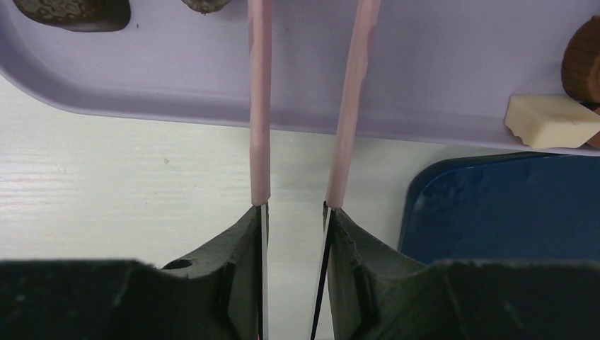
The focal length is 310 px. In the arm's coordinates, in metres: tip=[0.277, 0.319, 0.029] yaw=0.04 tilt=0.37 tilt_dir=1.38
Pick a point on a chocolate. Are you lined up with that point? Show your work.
Chocolate: at (80, 15)
Spot straight below the gripper: (292, 183)
Error right in the picture ≈ -0.074 m
Error up in the picture ≈ 0.083 m
Picture right, in the arm's axes = (cos(yaw), sin(yaw)) = (cos(0.04), sin(0.04)) = (0.999, 0.040)
Picture up, in the arm's axes = (-sin(yaw), cos(yaw)) = (-0.040, 0.999)
Move = error right × picture right + error up × picture up = -0.074 × (0.999, 0.040) + 0.083 × (-0.040, 0.999) = (-0.077, 0.080) m
New position = tip + move = (0.277, 0.319) + (-0.077, 0.080) = (0.200, 0.399) m
Distance to move = √((-0.077)² + 0.080²) = 0.111 m
Lined up (within 0.02 m)? 0.111 ≥ 0.02, so no
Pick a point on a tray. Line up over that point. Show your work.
Tray: at (465, 52)
Spot straight below the gripper: (292, 183)
Error right in the picture ≈ 0.078 m
Error up in the picture ≈ 0.067 m
Picture right, in the arm's axes = (cos(yaw), sin(yaw)) = (cos(0.04), sin(0.04)) = (0.999, 0.040)
Picture up, in the arm's axes = (-sin(yaw), cos(yaw)) = (-0.040, 0.999)
Move = error right × picture right + error up × picture up = 0.078 × (0.999, 0.040) + 0.067 × (-0.040, 0.999) = (0.075, 0.070) m
New position = tip + move = (0.277, 0.319) + (0.075, 0.070) = (0.352, 0.389) m
Distance to move = √(0.075² + 0.070²) = 0.103 m
Already lined up (within 0.02 m)? 0.103 ≥ 0.02, so no
